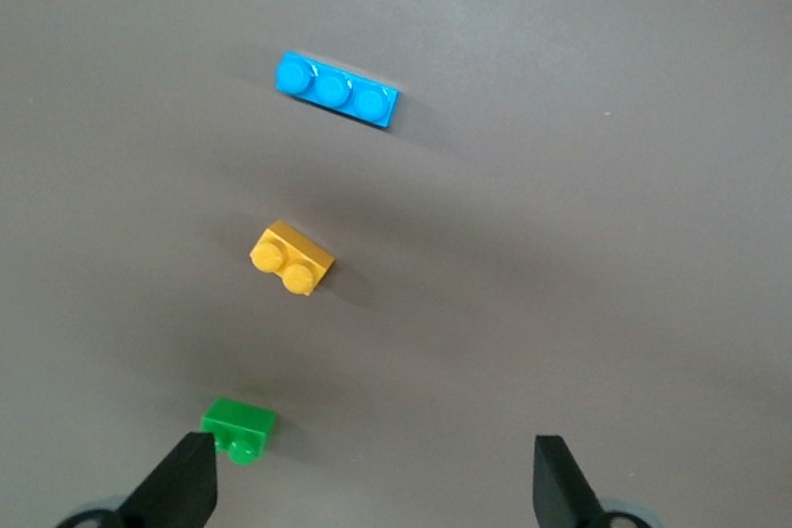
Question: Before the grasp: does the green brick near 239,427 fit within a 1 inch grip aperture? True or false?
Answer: False.

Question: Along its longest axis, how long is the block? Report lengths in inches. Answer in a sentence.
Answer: That's around 2.5 inches.

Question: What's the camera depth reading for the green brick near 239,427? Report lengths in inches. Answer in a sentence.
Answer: I'd say 20.4 inches.

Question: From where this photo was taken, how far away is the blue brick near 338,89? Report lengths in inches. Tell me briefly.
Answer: 16.2 inches.

